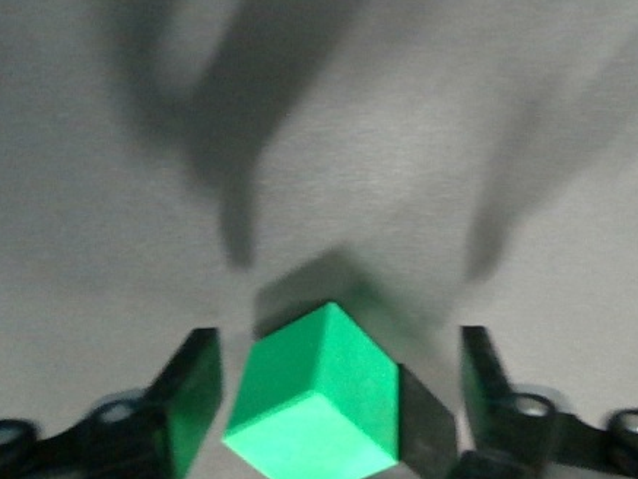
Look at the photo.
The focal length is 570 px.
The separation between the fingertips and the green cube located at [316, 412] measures 0.7in.
